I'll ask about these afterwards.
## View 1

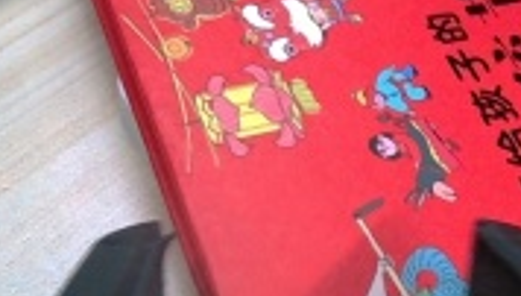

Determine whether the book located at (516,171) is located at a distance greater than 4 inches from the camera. Yes.
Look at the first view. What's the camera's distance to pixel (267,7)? 5.9 inches.
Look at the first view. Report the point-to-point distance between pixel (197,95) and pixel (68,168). 1.4 inches.
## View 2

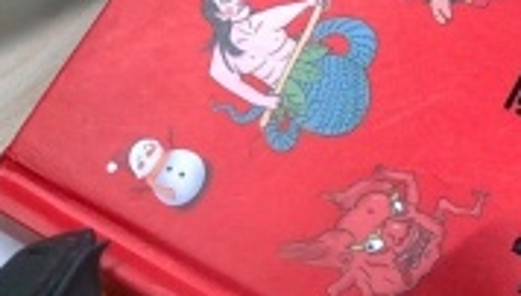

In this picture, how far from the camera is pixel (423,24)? 4.1 inches.
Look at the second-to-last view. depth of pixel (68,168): 5.6 inches.
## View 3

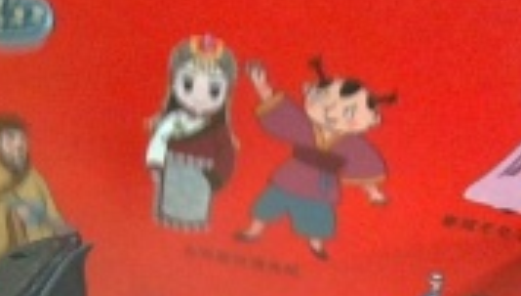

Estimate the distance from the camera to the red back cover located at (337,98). 3.8 inches.
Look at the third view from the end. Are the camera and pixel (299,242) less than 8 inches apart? Yes.
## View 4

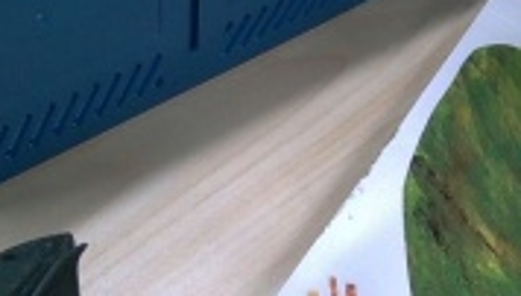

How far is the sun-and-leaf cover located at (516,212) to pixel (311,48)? 3.4 inches.
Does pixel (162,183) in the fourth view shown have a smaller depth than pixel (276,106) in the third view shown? No.
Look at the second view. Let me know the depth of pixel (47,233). 3.6 inches.
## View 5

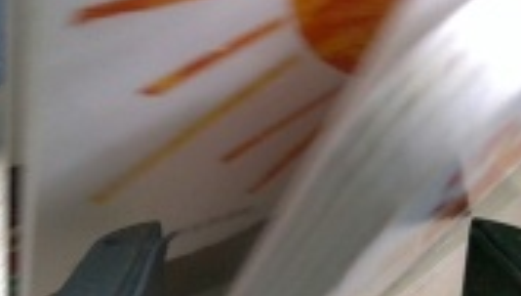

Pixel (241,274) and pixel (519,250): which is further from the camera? Pixel (241,274).
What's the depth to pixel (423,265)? 7.7 inches.
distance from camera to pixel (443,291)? 7.6 inches.
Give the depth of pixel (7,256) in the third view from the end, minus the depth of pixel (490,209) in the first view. -1.3 inches.
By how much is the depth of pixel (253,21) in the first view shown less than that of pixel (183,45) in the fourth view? 1.4 inches.
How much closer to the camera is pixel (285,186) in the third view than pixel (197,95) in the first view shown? 0.9 inches.
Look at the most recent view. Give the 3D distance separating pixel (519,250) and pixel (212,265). 3.5 inches.
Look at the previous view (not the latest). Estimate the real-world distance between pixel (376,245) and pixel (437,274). 0.7 inches.
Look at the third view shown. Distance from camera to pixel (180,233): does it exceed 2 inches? Yes.
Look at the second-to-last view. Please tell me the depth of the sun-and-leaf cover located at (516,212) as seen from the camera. 6.6 inches.
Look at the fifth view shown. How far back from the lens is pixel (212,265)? 6.3 inches.
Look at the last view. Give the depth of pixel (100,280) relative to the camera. 3.2 inches.
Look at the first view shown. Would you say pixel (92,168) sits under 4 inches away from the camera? No.
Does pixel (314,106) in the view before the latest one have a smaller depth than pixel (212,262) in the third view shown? No.
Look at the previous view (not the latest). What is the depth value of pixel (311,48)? 8.6 inches.
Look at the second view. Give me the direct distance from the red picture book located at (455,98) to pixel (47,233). 2.6 inches.
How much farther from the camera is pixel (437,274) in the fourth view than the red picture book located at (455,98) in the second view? 2.1 inches.
